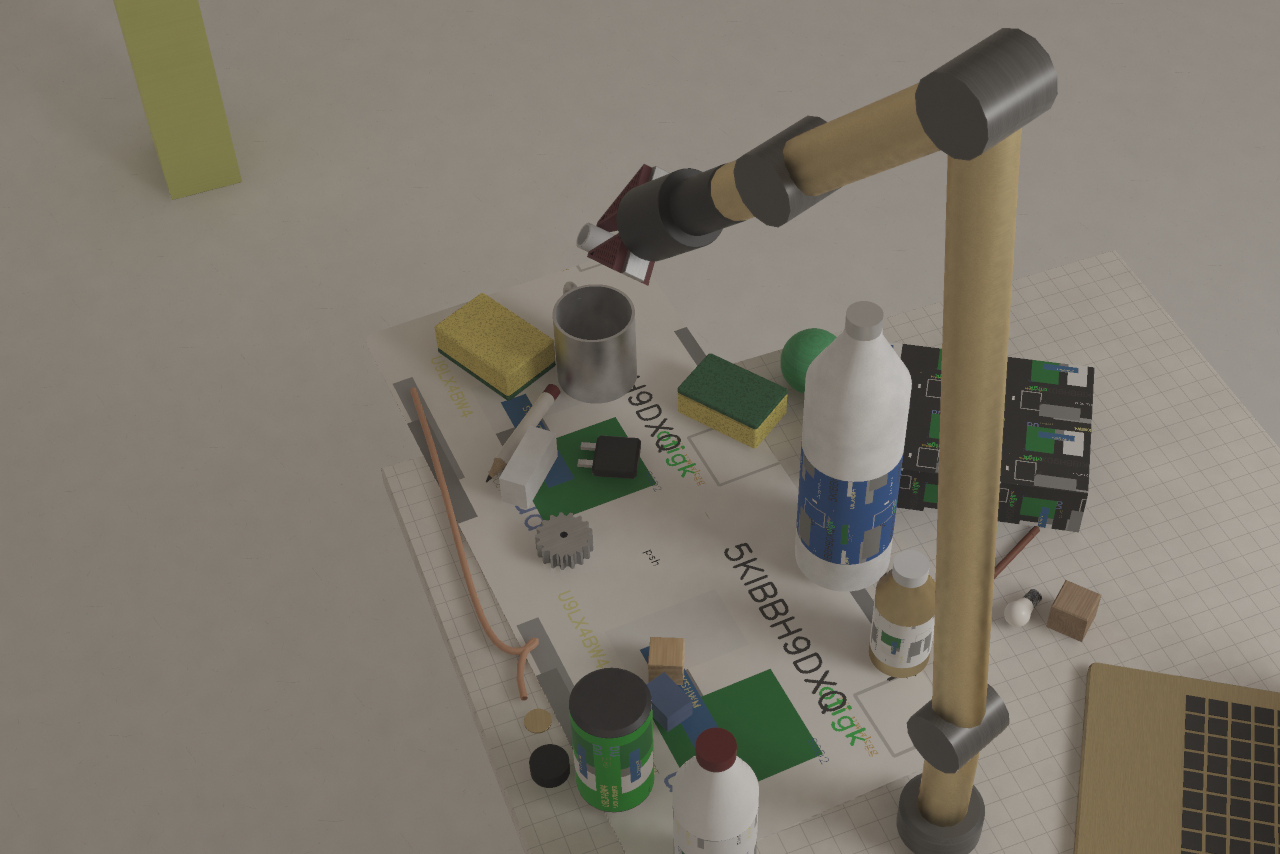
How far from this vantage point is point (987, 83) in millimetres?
976

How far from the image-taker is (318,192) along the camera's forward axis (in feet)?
10.80

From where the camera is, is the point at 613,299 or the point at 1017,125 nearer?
the point at 1017,125

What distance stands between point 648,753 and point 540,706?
5.85 inches

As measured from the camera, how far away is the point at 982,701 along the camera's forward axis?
1.36 metres

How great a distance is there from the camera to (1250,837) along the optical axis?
1.48 meters

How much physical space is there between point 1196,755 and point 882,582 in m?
0.30

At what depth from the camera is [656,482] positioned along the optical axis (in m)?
1.76

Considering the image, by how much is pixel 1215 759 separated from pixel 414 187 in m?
2.10

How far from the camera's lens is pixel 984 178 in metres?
1.02

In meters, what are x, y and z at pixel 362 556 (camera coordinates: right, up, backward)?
(-0.414, -0.193, -2.737)

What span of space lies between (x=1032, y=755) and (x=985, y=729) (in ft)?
0.66

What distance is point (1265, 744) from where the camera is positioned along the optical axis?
1.54 meters

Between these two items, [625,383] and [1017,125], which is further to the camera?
[625,383]

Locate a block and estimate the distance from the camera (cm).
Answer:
(666,658), 159.1 cm

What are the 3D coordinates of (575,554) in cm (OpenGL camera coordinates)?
(-5.9, -11.7, -169.0)

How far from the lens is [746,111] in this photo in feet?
11.21

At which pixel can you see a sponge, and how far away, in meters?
[732, 400], 1.785 meters

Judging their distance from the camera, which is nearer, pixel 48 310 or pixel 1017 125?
pixel 1017 125
